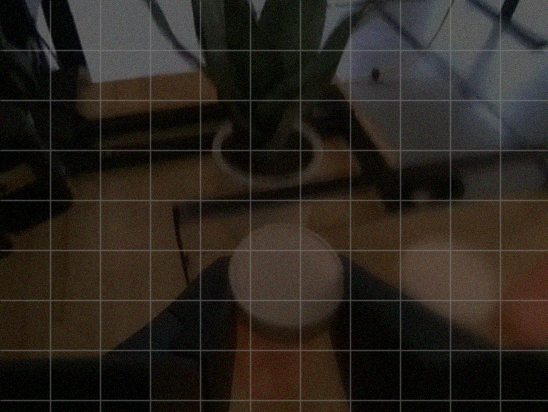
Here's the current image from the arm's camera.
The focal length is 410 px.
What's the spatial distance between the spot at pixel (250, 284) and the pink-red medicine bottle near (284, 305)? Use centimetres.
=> 0.8
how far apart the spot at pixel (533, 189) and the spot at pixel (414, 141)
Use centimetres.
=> 171.5
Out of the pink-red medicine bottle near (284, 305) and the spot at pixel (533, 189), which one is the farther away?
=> spot at pixel (533, 189)
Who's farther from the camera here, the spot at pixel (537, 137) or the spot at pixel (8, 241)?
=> spot at pixel (537, 137)
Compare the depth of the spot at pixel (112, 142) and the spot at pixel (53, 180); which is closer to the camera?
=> spot at pixel (53, 180)
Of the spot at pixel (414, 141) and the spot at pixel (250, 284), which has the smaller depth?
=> spot at pixel (250, 284)
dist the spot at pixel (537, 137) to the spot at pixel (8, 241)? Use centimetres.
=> 222.9
